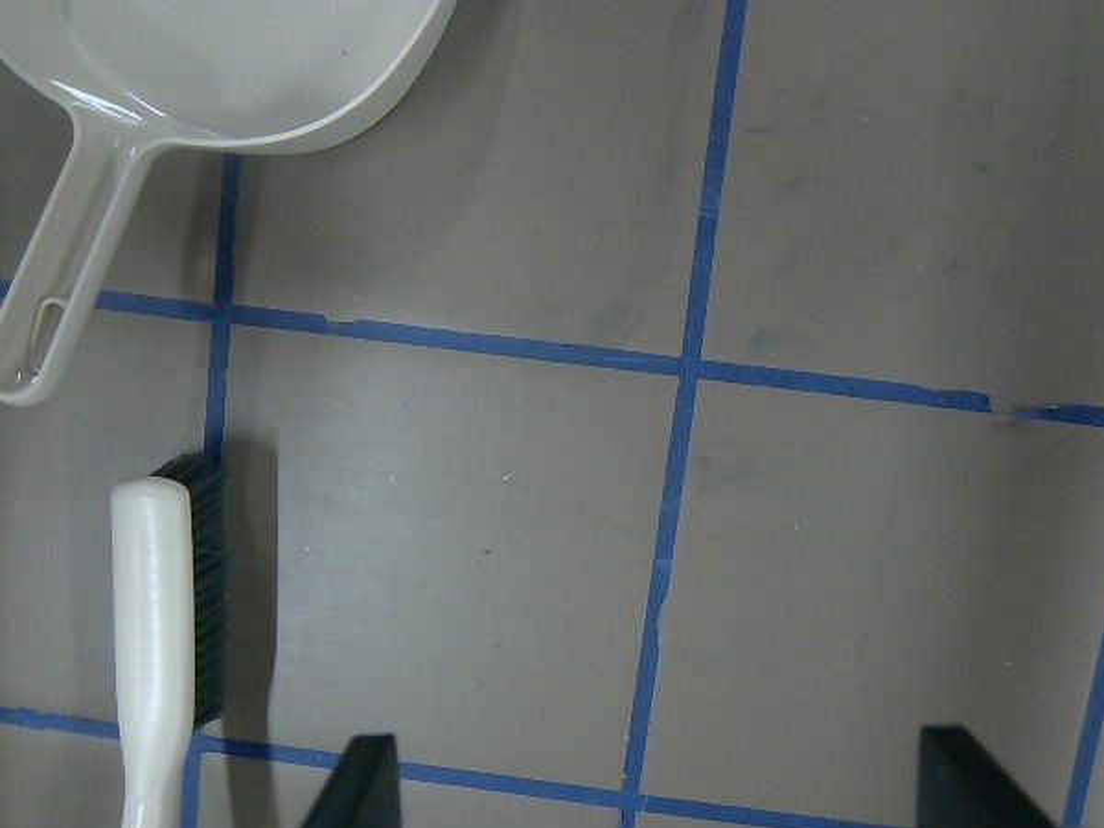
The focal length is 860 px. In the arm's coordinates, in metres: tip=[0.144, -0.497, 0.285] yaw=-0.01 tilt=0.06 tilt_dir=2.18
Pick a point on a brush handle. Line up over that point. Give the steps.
Brush handle: at (149, 506)
Spot straight below the gripper: (638, 521)
Gap right in the image ≈ -0.230 m
Gap up in the image ≈ 0.019 m
Image right, in the arm's axes = (cos(yaw), sin(yaw)) = (cos(-0.01), sin(-0.01)) = (1.000, -0.010)
Image up, in the arm's axes = (-sin(yaw), cos(yaw)) = (0.010, 1.000)
Move = gap right × image right + gap up × image up = -0.230 × (1.000, -0.010) + 0.019 × (0.010, 1.000) = (-0.230, 0.021) m
Goal = tip + move = (0.144, -0.497) + (-0.230, 0.021) = (-0.086, -0.476) m
Distance to move = √((-0.230)² + 0.021²) = 0.231 m
Lined up already (within 0.02 m)? 0.231 ≥ 0.02, so no
